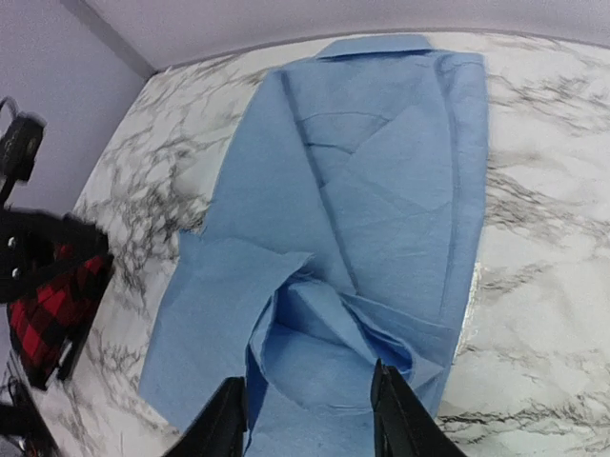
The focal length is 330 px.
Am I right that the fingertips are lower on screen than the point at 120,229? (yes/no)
Yes.
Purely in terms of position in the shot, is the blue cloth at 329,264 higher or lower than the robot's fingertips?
Higher.
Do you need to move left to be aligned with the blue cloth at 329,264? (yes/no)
No.
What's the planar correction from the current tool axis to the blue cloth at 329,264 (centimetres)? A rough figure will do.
2 centimeters right, then 4 centimeters down.
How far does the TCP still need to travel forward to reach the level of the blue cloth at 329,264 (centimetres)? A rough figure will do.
14 centimeters.
